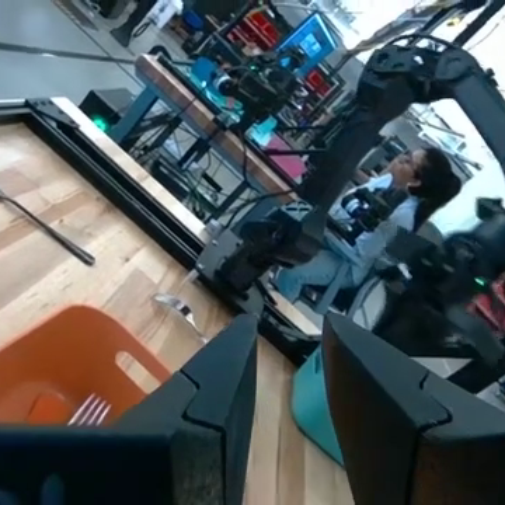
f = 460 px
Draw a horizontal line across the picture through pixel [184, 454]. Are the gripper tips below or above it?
above
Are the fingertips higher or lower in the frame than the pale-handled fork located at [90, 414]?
higher
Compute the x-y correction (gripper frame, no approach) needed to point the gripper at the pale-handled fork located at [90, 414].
left 13.2cm, down 17.0cm
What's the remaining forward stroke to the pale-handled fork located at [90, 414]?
17.9cm
